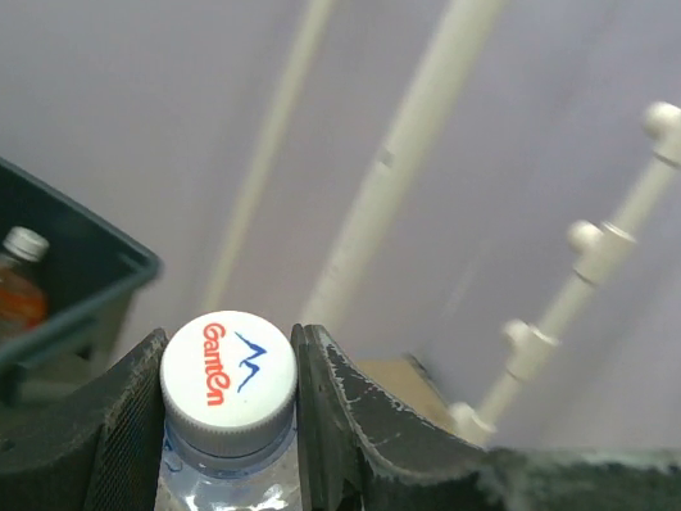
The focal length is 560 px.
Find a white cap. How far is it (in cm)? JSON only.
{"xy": [227, 361], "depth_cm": 11.3}
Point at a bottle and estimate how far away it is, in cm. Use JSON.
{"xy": [227, 505], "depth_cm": 11.8}
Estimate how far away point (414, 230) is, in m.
0.971
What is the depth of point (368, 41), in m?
0.745
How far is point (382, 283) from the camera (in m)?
1.012
